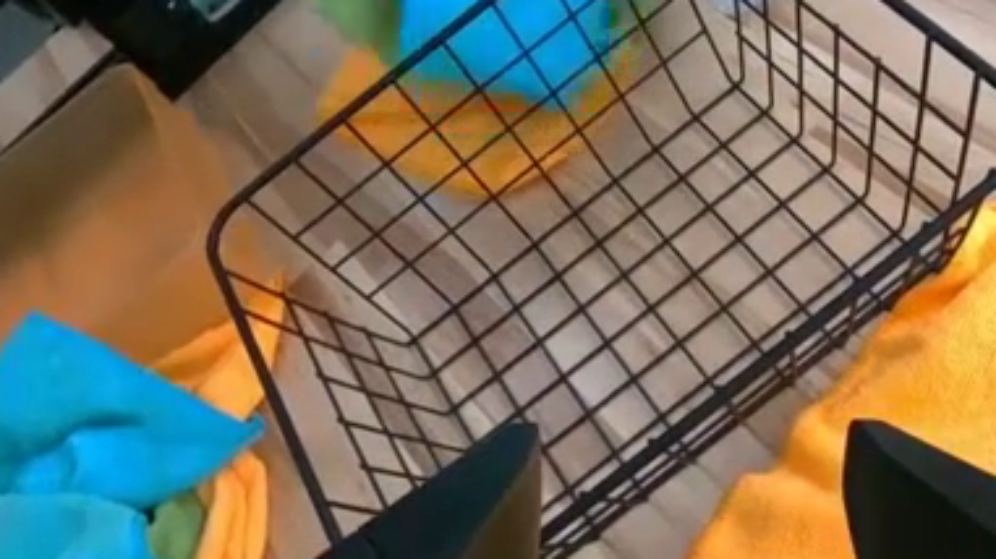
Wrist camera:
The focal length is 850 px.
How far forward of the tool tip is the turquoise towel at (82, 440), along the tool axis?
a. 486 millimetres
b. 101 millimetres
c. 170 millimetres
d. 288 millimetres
d.
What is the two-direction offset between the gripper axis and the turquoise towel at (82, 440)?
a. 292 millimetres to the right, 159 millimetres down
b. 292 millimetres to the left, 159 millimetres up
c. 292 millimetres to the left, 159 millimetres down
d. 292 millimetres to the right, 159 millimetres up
c.
